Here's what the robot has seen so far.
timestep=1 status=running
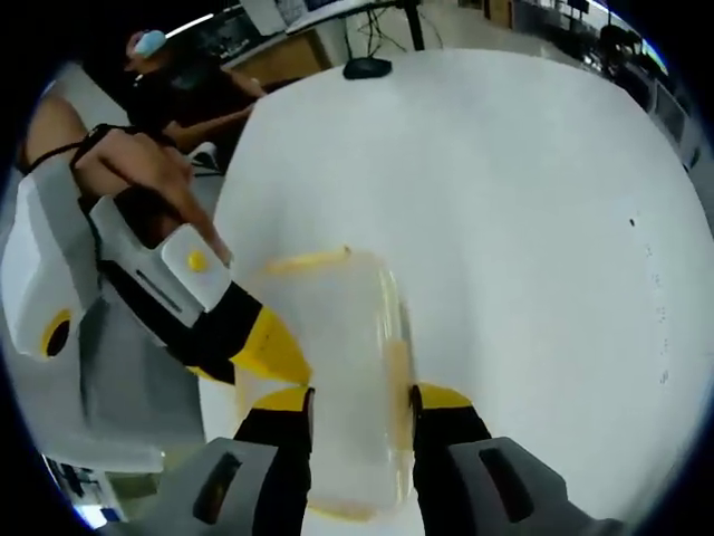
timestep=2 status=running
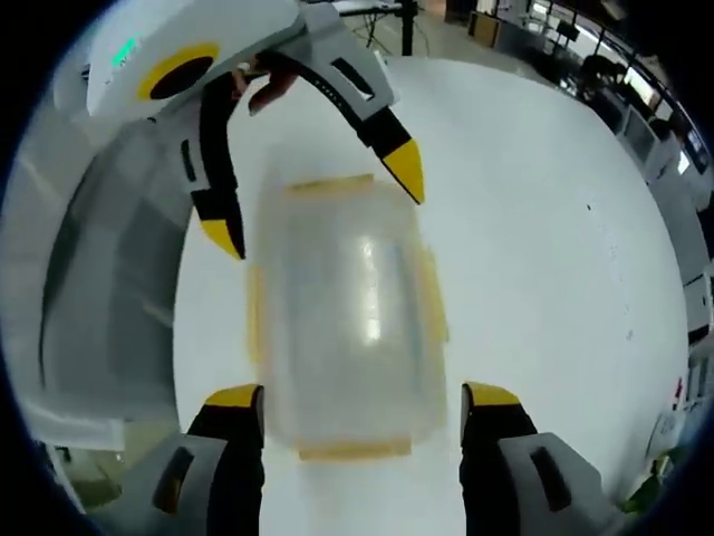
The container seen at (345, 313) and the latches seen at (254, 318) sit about 8.8cm from each other.
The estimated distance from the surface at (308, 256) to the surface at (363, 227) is 6.1cm.
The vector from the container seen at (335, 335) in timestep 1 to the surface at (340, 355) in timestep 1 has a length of 1.9cm.
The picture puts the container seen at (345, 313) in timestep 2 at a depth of 20.4cm.
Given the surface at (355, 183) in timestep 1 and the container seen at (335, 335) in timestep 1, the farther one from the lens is the surface at (355, 183) in timestep 1.
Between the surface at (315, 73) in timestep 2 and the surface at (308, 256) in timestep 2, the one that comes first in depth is the surface at (315, 73) in timestep 2.
